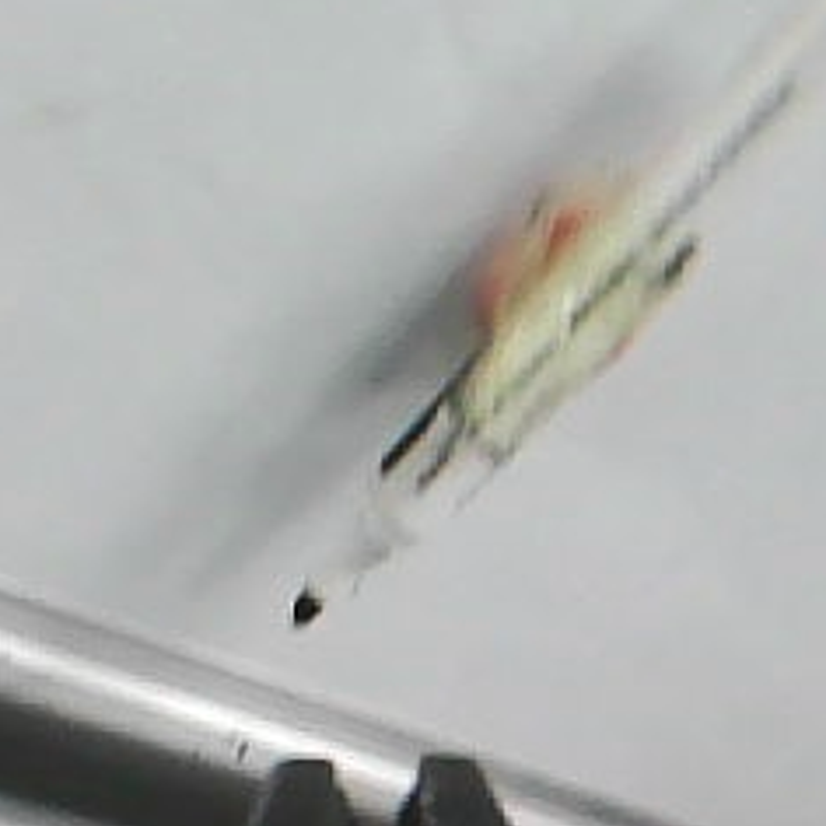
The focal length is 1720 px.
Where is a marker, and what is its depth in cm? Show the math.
Position in the image: (572, 285)
Opposite edges: (534, 210), (643, 319)
Span in pixels = sqrt((643 - 534)^2 + (319 - 210)^2) = 154 px
Physical span ≈ 2.4 cm
Distance = focal length * physical span / span in pixels = 1720 * 2.4 / 154 = 26.8 cm
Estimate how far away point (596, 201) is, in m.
0.268
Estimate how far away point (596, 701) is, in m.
0.336
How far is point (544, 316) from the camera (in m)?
0.256
